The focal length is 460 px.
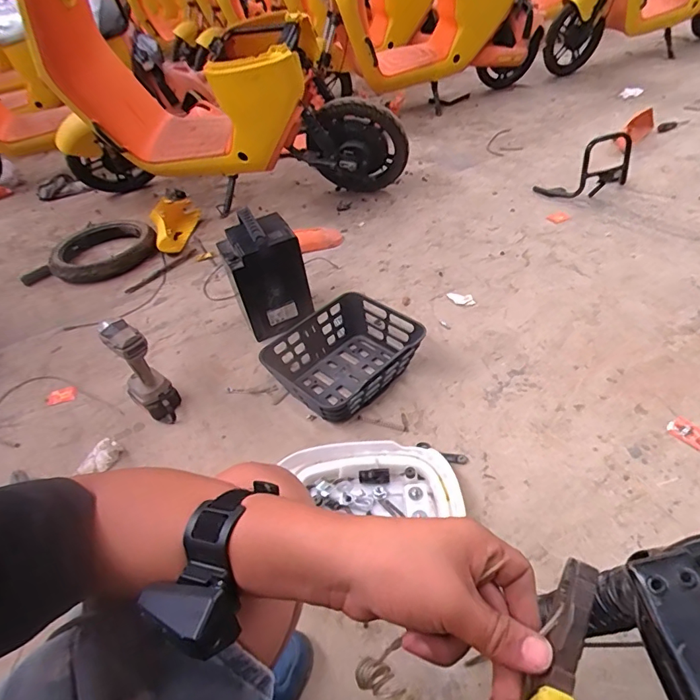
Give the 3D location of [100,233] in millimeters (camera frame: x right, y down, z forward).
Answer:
(-924, -432, 1712)

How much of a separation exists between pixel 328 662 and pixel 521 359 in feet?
2.566

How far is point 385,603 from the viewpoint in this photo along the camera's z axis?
0.842ft

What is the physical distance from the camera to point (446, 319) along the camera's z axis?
4.198ft

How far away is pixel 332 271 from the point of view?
1.515 metres

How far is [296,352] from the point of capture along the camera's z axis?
45.58 inches

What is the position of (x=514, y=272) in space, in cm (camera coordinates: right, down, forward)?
(51.0, -24.1, 143.5)

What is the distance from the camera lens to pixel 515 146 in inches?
90.10

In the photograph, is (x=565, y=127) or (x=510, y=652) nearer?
(x=510, y=652)

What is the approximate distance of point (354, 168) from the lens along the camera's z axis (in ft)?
5.932

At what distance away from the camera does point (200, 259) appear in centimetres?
158.5

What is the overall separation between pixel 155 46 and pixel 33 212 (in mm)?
908

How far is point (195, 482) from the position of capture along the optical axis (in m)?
0.354

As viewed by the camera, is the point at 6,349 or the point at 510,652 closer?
the point at 510,652

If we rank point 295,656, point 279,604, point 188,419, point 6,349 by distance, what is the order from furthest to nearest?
point 6,349
point 188,419
point 295,656
point 279,604

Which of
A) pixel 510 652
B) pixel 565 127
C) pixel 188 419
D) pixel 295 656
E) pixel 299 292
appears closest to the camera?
pixel 510 652

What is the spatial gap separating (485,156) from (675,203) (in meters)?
0.864

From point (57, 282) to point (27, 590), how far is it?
4.980 feet

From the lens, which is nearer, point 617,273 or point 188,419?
point 188,419

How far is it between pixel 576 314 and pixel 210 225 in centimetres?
132.9

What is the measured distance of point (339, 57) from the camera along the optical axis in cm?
249.5

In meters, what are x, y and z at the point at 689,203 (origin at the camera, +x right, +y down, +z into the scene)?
(1.219, -0.527, 1.657)

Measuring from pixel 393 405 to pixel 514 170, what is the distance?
1483 millimetres
